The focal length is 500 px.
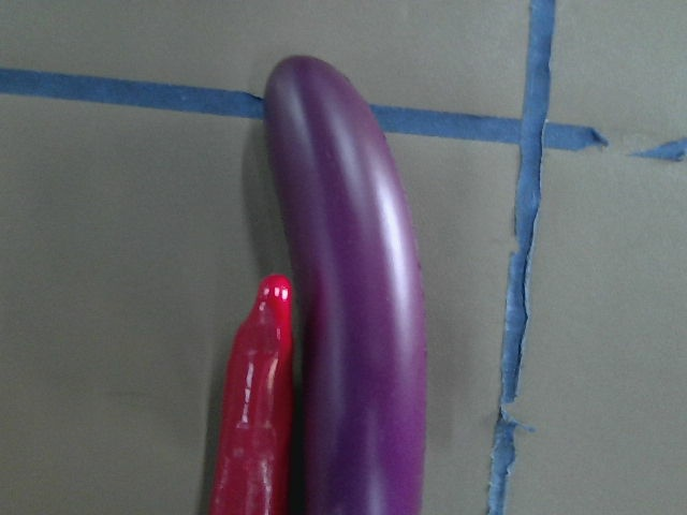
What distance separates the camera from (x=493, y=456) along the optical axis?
0.191m

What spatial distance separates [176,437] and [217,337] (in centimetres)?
4.1

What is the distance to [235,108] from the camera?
7.61 inches

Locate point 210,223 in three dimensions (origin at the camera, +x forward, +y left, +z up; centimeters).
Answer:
(19.2, 5.1, 1.4)

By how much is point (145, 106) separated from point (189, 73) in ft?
0.070

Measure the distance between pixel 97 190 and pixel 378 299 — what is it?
0.118 meters

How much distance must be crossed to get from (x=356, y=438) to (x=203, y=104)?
0.135 metres

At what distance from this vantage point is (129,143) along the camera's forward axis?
19.2 centimetres

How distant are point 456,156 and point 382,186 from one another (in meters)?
0.049

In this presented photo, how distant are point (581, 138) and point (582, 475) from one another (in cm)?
13.1

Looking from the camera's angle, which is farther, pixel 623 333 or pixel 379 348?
pixel 623 333

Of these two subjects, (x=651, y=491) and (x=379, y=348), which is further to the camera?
(x=651, y=491)

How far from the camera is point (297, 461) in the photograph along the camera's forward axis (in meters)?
0.182

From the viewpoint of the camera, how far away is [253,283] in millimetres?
191

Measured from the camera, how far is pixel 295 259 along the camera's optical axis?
0.168 m

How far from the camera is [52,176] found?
19.1 cm

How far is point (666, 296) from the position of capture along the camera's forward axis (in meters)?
0.195

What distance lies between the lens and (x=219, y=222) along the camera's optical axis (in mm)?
192

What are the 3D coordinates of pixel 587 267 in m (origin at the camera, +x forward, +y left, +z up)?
(0.194, -0.095, -0.003)

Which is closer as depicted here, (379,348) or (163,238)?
(379,348)

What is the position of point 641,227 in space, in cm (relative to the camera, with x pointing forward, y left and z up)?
(19.5, -11.6, 1.3)
